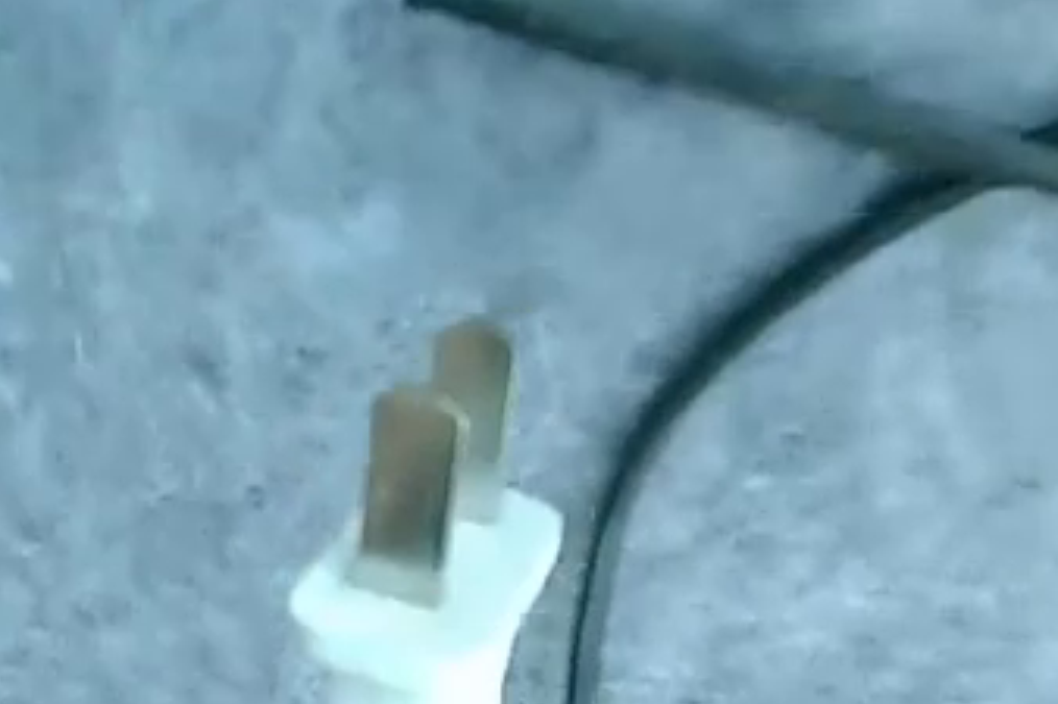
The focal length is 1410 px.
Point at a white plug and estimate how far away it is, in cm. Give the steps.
Position in the image: (411, 608)
Opposite edges: (292, 604), (504, 669)
Span in the image = √((504 − 292)² + (669 − 604)²) = 222 px
True span ≈ 1.8 cm
Depth = focal length × true span ÷ span in the image = 1410 × 1.8 ÷ 222 = 11.4 cm
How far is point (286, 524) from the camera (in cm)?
18.5
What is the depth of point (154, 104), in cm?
15.7
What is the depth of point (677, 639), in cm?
19.1
